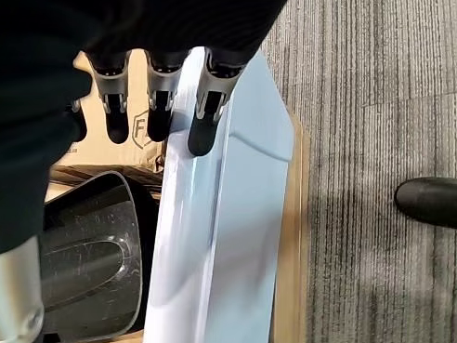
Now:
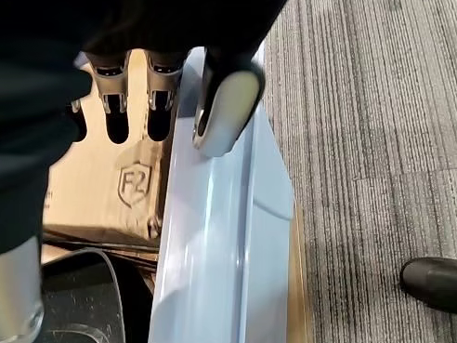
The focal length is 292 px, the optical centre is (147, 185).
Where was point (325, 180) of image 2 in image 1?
[335, 108]
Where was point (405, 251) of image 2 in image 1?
[402, 172]
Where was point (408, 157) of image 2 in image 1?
[417, 82]
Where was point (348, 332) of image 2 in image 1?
[340, 245]
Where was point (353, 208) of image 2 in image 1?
[358, 134]
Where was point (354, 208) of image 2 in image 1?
[359, 134]
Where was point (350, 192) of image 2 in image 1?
[357, 119]
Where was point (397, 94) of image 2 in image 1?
[414, 16]
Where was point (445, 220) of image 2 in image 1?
[443, 142]
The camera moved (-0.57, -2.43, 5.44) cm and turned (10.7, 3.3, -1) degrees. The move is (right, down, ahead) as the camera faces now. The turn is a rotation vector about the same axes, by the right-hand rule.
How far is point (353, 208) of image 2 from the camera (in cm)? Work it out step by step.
Match in image 1: (358, 134)
Lens distortion: small
Corrected for the turn = (358, 134) rotated by (-10.7, -3.3, 1) degrees = (331, 193)
Shift in x = 331 − 353 = -22 px
Pixels from centre = 331 − 147 = 184 px
Depth = (focal length × move right − pixels from centre × move ahead) / shift = (292 × (-0.57) − 184 × 5.44) / (-22) = (-166.44 − 1000.96) / (-22) = -1167.4 / (-22) = 53.1 cm
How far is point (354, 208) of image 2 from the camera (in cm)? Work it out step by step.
Match in image 1: (359, 134)
Lens distortion: small
Corrected for the turn = (359, 134) rotated by (-10.7, -3.3, 1) degrees = (332, 193)
Shift in x = 332 − 354 = -22 px
Pixels from centre = 332 − 147 = 185 px
Depth = (focal length × move right − pixels from centre × move ahead) / shift = (292 × (-0.57) − 185 × 5.44) / (-22) = (-166.44 − 1006.4) / (-22) = -1172.84 / (-22) = 53.3 cm
